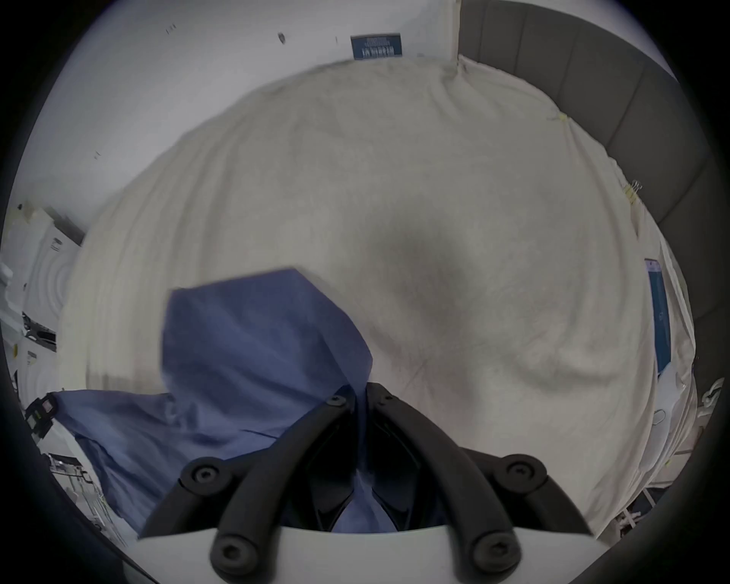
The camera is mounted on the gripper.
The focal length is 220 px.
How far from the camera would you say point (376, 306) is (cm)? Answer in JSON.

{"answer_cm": 15.1}

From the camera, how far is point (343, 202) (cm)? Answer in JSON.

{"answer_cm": 18.6}

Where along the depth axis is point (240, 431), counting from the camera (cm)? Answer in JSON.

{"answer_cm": 13.8}

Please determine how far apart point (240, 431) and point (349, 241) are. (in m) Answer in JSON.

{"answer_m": 0.186}

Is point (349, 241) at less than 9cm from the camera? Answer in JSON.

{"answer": false}

